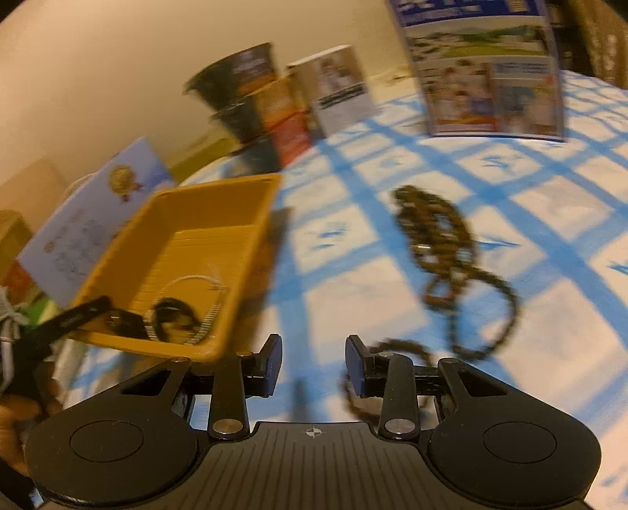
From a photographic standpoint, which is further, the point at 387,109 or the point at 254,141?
the point at 387,109

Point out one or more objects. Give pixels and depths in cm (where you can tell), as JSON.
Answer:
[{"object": "pearl strand", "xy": [188, 280]}, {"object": "dark bead necklace", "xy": [444, 243]}, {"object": "dark bracelet", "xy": [173, 314]}, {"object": "bead bracelet", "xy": [400, 347]}, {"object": "tray", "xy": [196, 203], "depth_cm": 39.7}]

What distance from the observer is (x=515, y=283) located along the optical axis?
18.2cm

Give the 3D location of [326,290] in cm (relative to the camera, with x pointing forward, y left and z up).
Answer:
(26.5, -1.2, -1.7)

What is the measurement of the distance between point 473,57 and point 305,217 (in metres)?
0.334

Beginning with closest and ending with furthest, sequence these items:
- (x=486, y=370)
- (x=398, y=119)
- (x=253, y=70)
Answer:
1. (x=486, y=370)
2. (x=253, y=70)
3. (x=398, y=119)

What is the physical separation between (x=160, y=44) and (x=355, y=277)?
1.230 meters

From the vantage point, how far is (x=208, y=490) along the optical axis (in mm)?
37

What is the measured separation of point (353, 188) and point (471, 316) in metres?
0.249

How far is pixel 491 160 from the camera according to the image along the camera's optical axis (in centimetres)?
30.4

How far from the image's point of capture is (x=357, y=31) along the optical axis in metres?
0.887

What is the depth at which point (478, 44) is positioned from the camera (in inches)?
10.07

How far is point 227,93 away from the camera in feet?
1.489

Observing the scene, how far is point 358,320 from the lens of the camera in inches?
8.86

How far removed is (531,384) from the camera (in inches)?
5.09

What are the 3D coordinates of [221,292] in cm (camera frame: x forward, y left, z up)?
(32.0, 10.4, -2.5)

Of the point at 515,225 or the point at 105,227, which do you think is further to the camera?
the point at 105,227

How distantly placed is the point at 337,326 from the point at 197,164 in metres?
0.795
